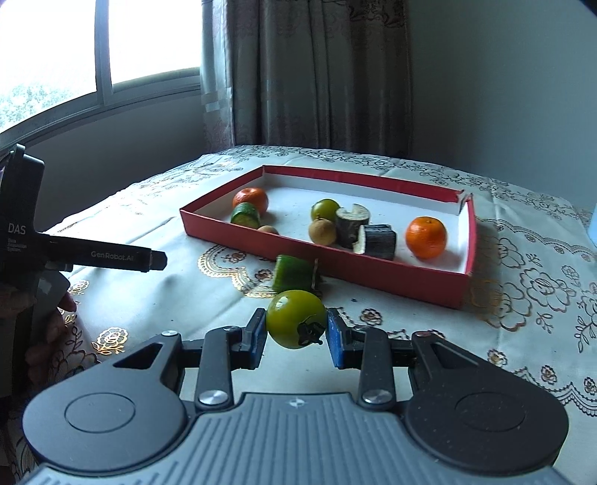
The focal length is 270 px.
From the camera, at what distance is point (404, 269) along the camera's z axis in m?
0.201

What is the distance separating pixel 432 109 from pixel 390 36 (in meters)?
0.387

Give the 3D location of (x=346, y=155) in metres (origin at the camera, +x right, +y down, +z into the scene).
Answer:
(0.119, -0.219, 0.626)

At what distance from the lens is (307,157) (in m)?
0.591

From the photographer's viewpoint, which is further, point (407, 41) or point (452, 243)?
point (407, 41)

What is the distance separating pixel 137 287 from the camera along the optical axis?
0.245 meters

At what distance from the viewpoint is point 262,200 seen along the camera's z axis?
1.113 feet

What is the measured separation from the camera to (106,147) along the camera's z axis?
2.494ft

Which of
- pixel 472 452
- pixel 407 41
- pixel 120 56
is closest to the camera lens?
pixel 472 452

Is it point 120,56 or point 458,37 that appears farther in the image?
point 458,37

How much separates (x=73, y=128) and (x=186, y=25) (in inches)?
21.35

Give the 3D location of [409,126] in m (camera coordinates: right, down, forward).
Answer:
(0.539, -0.577, 1.159)

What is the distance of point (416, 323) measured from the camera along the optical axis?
193 millimetres

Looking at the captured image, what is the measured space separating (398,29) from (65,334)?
147.4 cm

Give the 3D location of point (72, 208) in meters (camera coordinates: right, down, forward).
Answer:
(-0.810, -0.144, 0.765)

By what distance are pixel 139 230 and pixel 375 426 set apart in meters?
0.398

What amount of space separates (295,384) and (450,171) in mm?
537

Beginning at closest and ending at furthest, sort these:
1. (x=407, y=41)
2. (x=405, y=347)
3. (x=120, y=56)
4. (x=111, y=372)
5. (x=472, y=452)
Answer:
1. (x=472, y=452)
2. (x=111, y=372)
3. (x=405, y=347)
4. (x=120, y=56)
5. (x=407, y=41)

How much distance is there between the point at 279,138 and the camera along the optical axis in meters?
0.858

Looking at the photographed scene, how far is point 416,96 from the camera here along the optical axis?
3.498 feet

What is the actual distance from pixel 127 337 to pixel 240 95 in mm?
782

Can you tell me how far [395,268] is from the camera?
0.203 m

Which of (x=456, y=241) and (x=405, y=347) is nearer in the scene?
(x=405, y=347)
